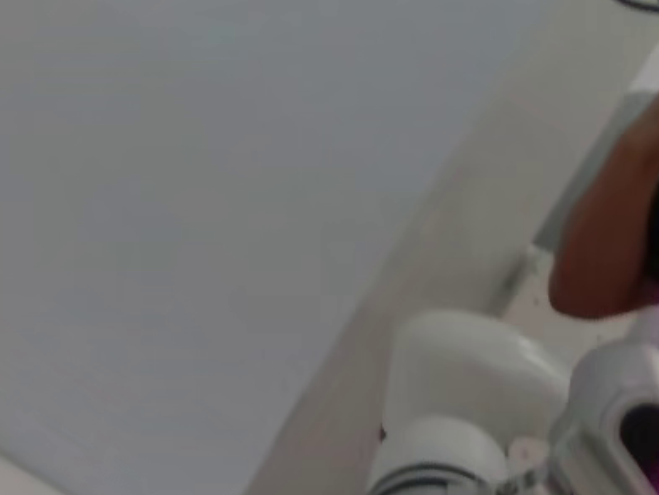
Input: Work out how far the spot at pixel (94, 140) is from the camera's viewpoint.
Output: about 26.6 inches
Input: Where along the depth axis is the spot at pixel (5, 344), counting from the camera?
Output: about 27.4 inches
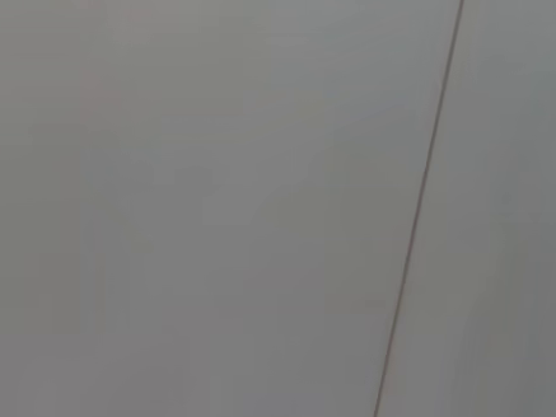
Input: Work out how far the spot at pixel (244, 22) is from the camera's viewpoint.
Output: about 17.6 inches
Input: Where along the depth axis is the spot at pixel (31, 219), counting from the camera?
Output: about 14.9 inches
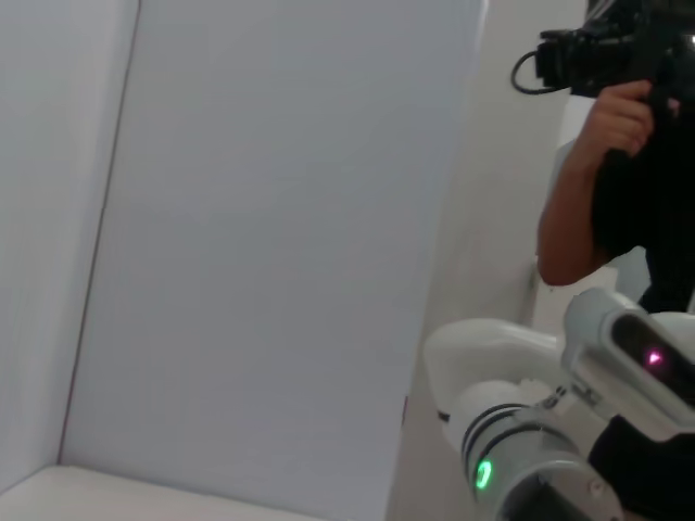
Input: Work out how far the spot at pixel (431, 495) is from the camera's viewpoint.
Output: about 52.9 inches
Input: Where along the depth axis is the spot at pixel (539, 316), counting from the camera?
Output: about 53.7 inches
